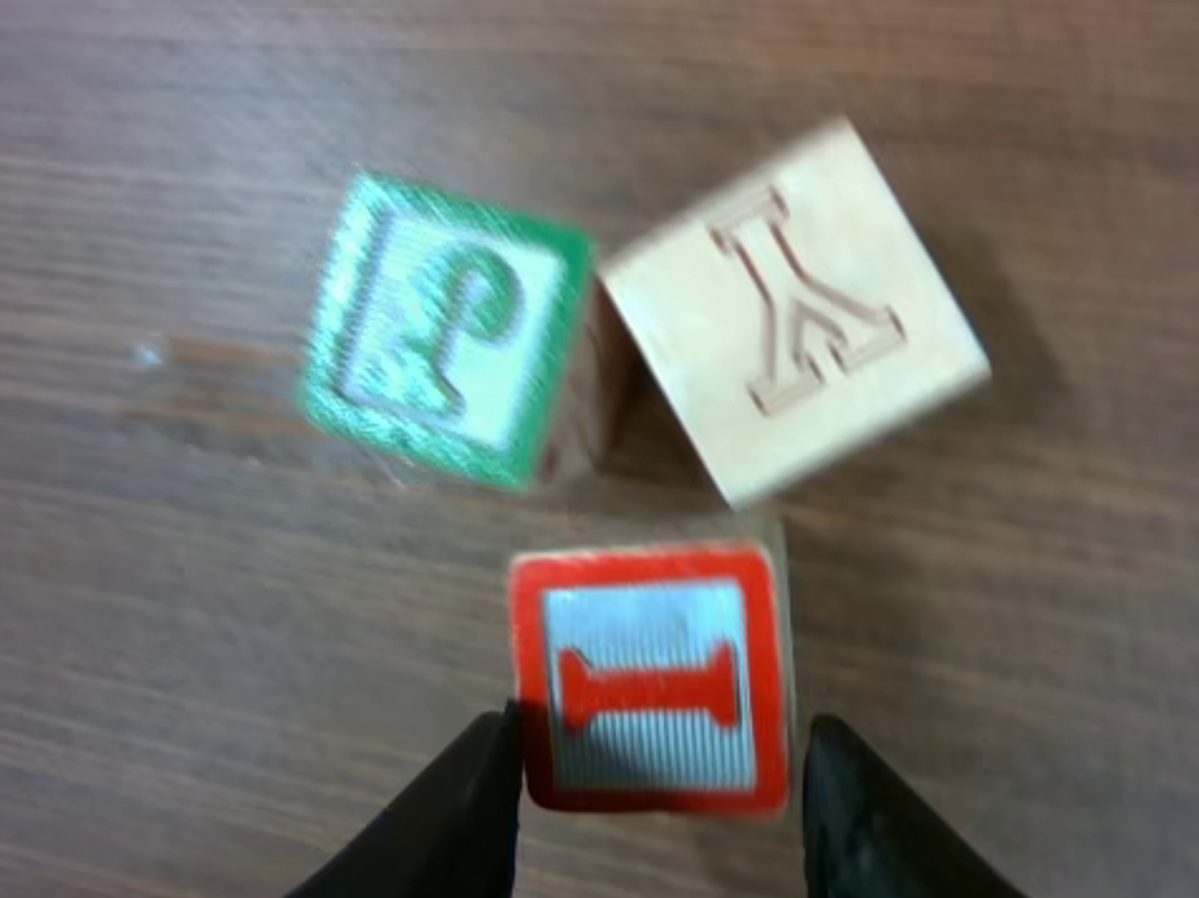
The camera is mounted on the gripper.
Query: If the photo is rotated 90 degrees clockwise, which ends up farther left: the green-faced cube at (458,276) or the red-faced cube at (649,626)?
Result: The red-faced cube
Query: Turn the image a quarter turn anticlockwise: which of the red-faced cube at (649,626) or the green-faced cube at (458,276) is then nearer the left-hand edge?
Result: The green-faced cube
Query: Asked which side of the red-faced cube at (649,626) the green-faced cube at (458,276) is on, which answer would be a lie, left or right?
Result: Right
